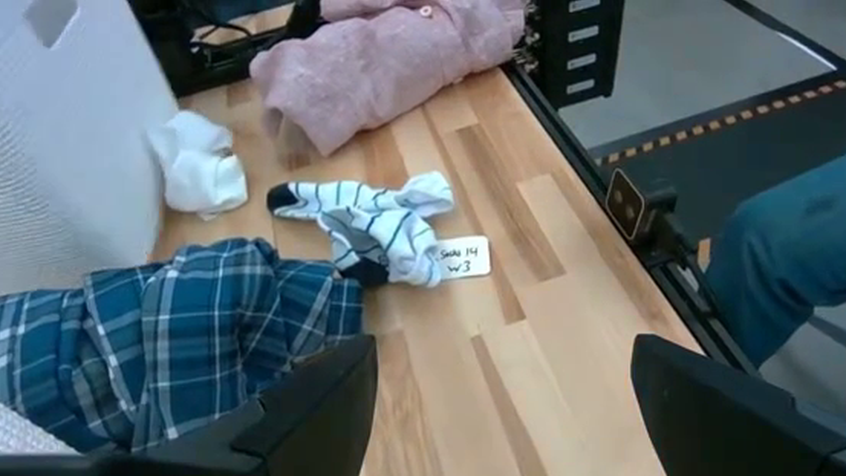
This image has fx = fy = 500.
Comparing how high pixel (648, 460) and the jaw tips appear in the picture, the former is lower.
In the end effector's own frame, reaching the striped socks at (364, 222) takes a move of 78 millimeters to the left, 30 millimeters down and 255 millimeters forward.
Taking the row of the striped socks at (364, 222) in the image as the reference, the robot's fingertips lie below it.
